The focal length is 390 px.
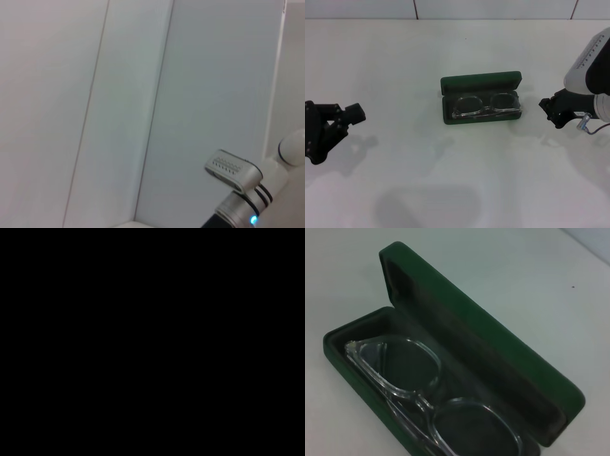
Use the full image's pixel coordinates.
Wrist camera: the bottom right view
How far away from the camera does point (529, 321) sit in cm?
36.0

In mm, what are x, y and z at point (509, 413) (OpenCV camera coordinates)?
(35, 47, 263)

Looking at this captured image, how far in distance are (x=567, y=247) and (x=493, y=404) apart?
257mm

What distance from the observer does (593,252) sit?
44.8 cm

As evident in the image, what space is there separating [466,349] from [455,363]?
29 mm

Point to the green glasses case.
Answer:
[494, 348]

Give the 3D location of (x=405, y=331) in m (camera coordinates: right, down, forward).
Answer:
(-0.040, -0.008, 0.302)

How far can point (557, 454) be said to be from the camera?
27.8cm

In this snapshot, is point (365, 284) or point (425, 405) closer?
point (425, 405)

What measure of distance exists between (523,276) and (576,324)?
2.91 inches

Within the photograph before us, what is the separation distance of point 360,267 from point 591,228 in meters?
0.254

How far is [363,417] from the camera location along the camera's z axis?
0.264m

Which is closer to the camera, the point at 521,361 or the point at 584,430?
the point at 521,361

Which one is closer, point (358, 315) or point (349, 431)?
point (349, 431)

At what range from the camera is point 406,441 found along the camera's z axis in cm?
25.0

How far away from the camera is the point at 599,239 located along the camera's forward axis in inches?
17.12

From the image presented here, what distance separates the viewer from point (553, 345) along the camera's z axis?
0.346 metres

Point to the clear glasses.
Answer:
[425,401]

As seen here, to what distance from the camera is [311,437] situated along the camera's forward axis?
248mm
